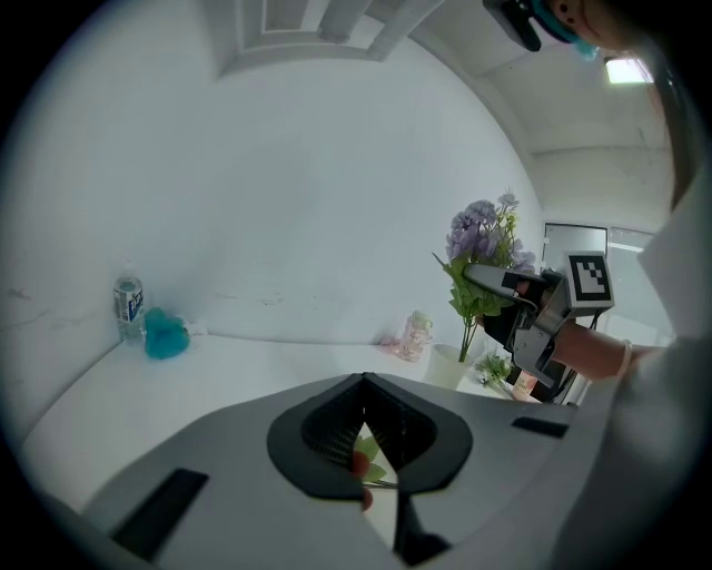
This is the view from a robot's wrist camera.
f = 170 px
depth of point (361, 227): 536 millimeters
depth of point (503, 370): 437 millimeters
depth of point (397, 231): 595 millimeters
depth of point (345, 241): 524 millimeters
depth of point (205, 236): 354 millimeters
depth of point (287, 346): 481 millimeters
point (498, 193) depth from viewpoint: 869 millimeters
